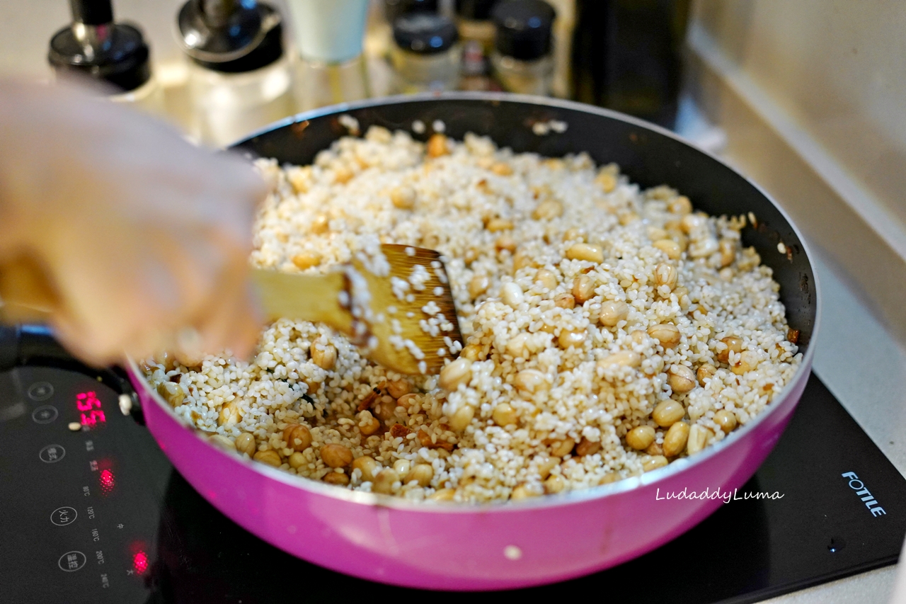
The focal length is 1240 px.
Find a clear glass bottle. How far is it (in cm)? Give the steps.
Position in the image: (425, 54)
Endpoints: (422, 13), (427, 90)
Size in the image = √((427 - 422)² + (90 - 13)²) = 77 px
Actual size ≈ 5.2 cm
Depth = focal length · actual size / size in the image = 1240 · 5.2 / 77 = 83.7 cm
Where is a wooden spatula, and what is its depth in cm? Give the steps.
Position in the image: (375, 307)
Endpoints: (254, 282), (459, 326)
Size in the image = √((459 - 254)² + (326 - 282)²) = 210 px
Actual size ≈ 10.3 cm
Depth = focal length · actual size / size in the image = 1240 · 10.3 / 210 = 60.8 cm
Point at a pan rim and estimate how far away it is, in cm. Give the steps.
Position in the image: (536, 500)
Endpoints: (165, 413), (818, 282)
Size in the image = √((818 - 165)² + (413 - 282)²) = 666 px
Actual size ≈ 27.8 cm
Depth = focal length · actual size / size in the image = 1240 · 27.8 / 666 = 51.8 cm
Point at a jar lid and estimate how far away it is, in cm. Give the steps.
Position in the image: (425, 32)
Endpoints: (393, 30), (459, 35)
Size in the image = √((459 - 393)² + (35 - 30)²) = 66 px
Actual size ≈ 4.2 cm
Depth = focal length · actual size / size in the image = 1240 · 4.2 / 66 = 78.9 cm
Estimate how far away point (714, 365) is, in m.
0.63
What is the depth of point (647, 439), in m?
0.59
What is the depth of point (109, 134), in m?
0.49
